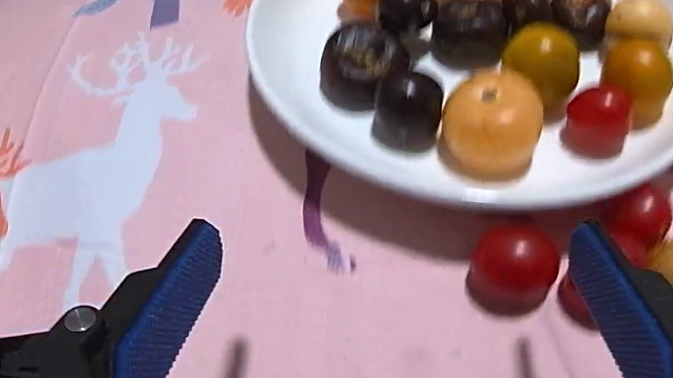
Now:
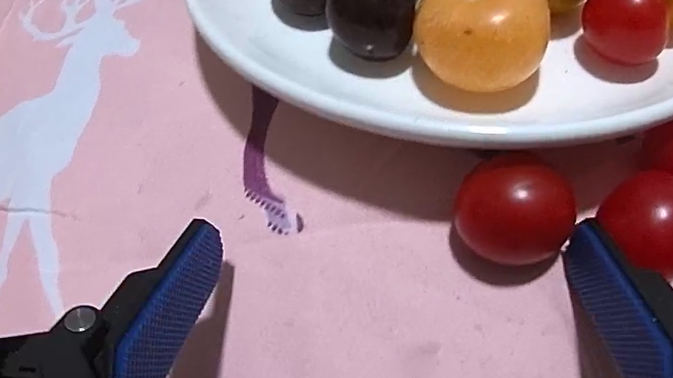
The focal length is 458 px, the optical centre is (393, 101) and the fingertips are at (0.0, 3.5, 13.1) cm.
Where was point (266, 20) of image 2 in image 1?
[317, 101]
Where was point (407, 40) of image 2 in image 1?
[435, 129]
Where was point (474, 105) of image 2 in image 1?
[484, 180]
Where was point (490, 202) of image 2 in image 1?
[497, 255]
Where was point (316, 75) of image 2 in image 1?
[361, 149]
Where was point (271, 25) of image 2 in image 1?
[322, 106]
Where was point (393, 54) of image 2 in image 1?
[424, 138]
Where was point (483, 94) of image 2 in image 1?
[492, 171]
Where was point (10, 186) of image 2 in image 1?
[75, 225]
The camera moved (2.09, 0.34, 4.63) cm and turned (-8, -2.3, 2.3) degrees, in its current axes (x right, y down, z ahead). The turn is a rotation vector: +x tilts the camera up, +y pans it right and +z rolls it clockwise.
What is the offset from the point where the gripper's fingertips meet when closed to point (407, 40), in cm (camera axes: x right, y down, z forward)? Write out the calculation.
In image 1: (435, 129)
Lens distortion: small
Without the rotation = (435, 129) rotated by (8, 2.3, -2.3) degrees = (454, 63)
Shift in x = 454 - 407 = 47 px
Pixels from centre = 454 - 393 = 61 px
Depth = (focal length × move right - pixels from centre × move ahead) / shift = (458 × 2.09 - 61 × 4.63) / 47 = (957.22 - 282.43) / 47 = 674.79 / 47 = 14.4 cm
Right of the camera = (x - centre x) × depth / focal length = (407 - 393) × 14.4 / 458 = 0.4 cm
Down from the camera = (y - centre y) × depth / focal length = (40 - 101) × 14.4 / 458 = -1.9 cm
Offset = (right, down, depth) - fingertips = (0.4, -1.9, 14.4) - (0.0, 3.5, 13.1) = (0.4, -5.4, 1.3) cm
Between the fingers? no
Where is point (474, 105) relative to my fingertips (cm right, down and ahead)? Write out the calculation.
In image 1: (484, 180)
Lens distortion: small
Without the rotation = (484, 180) rotated by (8, 2.3, -2.3) degrees = (504, 112)
Shift in x = 504 - 474 = 30 px
Pixels from centre = 504 - 393 = 111 px
Depth = (focal length × move right - pixels from centre × move ahead) / shift = (458 × 2.09 - 111 × 4.63) / 30 = (957.22 - 513.93) / 30 = 443.29 / 30 = 14.8 cm
Right of the camera = (x - centre x) × depth / focal length = (474 - 393) × 14.8 / 458 = 2.6 cm
Down from the camera = (y - centre y) × depth / focal length = (105 - 101) × 14.8 / 458 = 0.1 cm
Offset = (right, down, depth) - fingertips = (2.6, 0.1, 14.8) - (0.0, 3.5, 13.1) = (2.6, -3.4, 1.7) cm
Between the fingers? no
